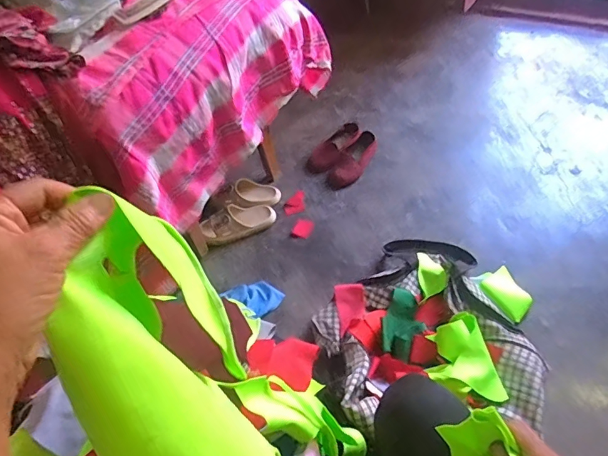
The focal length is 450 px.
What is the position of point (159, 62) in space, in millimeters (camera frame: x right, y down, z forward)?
(-269, -307, 843)

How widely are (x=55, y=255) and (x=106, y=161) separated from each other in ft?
2.069

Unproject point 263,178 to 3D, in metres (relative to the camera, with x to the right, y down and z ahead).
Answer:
(-0.134, -0.167, 1.515)

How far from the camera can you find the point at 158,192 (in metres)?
0.876

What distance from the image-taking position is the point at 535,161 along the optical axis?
143.2 cm

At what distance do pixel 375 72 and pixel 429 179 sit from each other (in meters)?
0.775

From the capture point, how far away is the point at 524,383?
2.994 feet

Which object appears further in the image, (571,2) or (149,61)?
(571,2)

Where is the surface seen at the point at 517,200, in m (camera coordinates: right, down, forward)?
(0.620, -0.079, 1.313)

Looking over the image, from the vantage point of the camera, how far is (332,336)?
1016mm

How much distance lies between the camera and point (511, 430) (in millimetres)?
451

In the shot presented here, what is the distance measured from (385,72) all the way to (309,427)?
172.8cm

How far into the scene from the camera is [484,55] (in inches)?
77.13

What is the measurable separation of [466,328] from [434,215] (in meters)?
0.432

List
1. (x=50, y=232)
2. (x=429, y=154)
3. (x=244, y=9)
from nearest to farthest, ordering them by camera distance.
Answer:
(x=50, y=232) < (x=244, y=9) < (x=429, y=154)

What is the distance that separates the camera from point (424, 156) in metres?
1.482

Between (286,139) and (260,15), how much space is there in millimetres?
632

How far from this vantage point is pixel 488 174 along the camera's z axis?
140.8cm

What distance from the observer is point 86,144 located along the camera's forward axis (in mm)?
799

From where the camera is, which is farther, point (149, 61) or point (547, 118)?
point (547, 118)

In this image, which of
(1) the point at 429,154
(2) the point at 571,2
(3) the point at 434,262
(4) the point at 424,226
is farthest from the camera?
(2) the point at 571,2

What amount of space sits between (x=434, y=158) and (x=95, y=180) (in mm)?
1045

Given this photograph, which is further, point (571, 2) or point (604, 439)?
point (571, 2)
